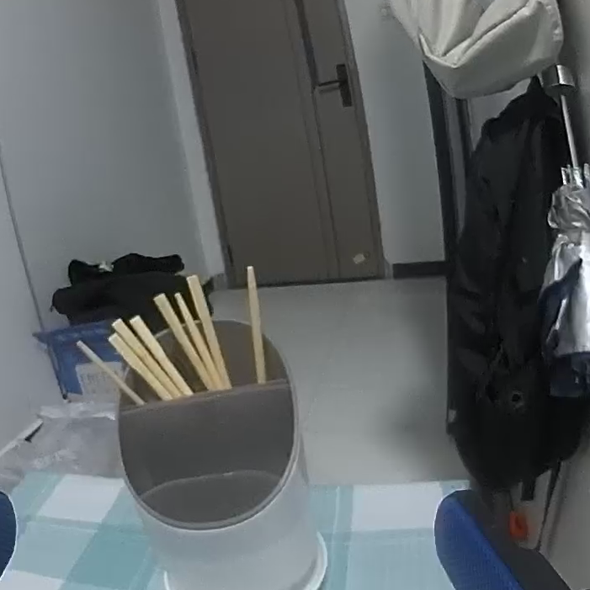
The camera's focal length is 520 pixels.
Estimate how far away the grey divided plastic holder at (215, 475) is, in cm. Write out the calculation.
Actual size: about 9.7 cm
Opposite edges: (135, 497), (303, 462)
Size in pixels = sqrt((303 - 135)^2 + (497 - 462)^2) = 172 px
Distance from the camera = focal length * actual size / size in pixels = 520 * 9.7 / 172 = 29.3 cm
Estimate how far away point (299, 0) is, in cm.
213.8
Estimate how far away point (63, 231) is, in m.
1.620
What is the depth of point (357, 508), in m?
0.401
